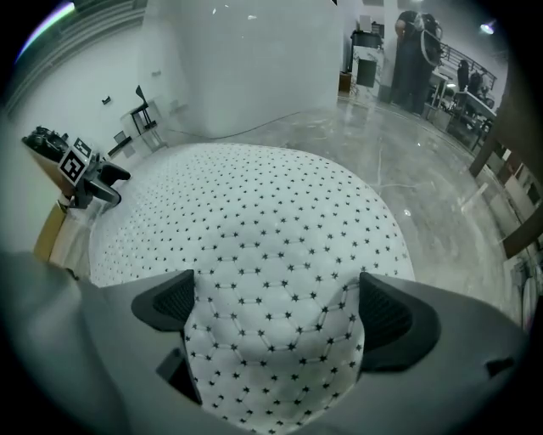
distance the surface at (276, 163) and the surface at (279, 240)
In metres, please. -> I'd say 0.122 m.
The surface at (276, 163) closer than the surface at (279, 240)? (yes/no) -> no
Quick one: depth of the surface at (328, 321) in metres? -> That's 0.067 m.
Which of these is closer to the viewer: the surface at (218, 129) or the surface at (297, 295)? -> The surface at (297, 295) is nearer.
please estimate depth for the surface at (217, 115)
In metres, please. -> It's 0.252 m away.
